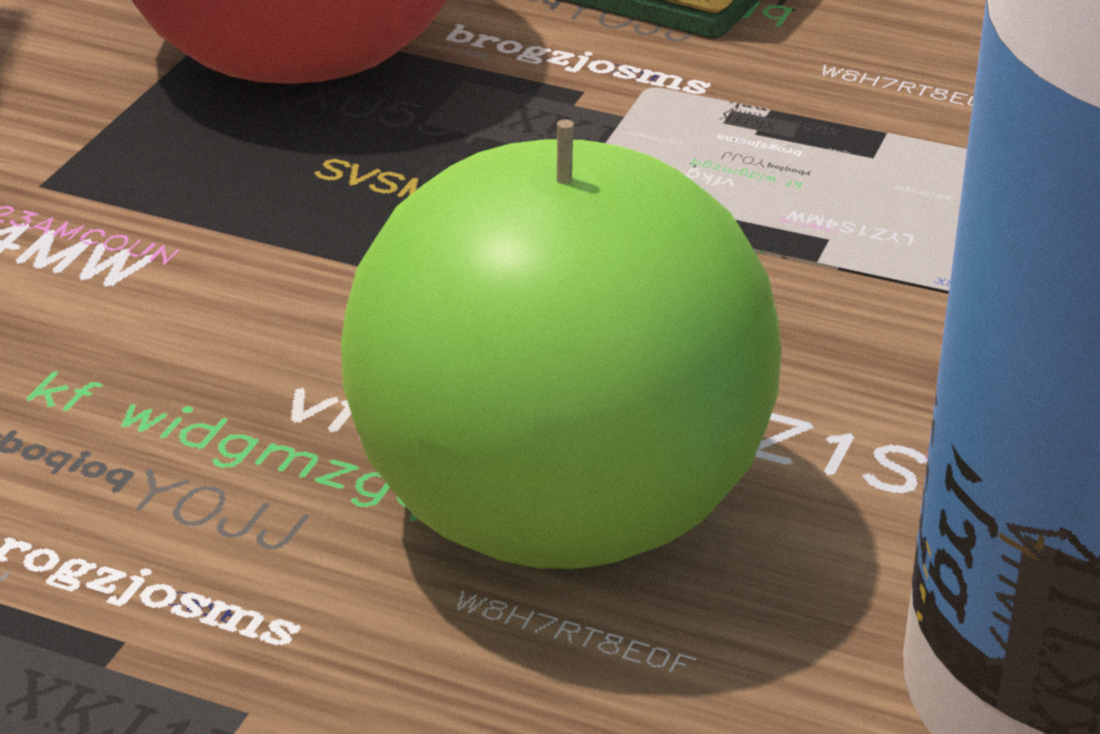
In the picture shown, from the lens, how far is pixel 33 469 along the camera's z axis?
0.436 meters

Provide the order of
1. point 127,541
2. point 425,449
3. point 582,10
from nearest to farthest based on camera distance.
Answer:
point 425,449
point 127,541
point 582,10

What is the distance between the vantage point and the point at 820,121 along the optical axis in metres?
0.536

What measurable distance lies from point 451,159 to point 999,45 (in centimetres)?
21.5

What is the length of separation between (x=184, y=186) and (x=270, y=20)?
0.126ft

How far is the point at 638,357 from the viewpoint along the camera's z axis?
14.79 inches

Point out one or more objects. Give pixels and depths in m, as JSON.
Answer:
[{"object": "card", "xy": [812, 184], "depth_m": 0.515}]

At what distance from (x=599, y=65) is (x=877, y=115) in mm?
63

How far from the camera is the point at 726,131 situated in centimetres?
53.2

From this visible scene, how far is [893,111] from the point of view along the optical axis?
541 mm

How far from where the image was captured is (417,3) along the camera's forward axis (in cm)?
52.2

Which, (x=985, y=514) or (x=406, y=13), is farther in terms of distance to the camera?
(x=406, y=13)

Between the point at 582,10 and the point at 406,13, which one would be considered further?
the point at 582,10

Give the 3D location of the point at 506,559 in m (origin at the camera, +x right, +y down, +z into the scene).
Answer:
(-0.007, 0.031, 0.402)

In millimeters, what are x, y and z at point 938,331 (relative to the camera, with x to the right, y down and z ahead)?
(74, -7, 474)

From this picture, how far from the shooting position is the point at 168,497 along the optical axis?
0.430m

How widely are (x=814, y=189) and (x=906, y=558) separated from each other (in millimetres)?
116

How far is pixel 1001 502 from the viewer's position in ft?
1.149
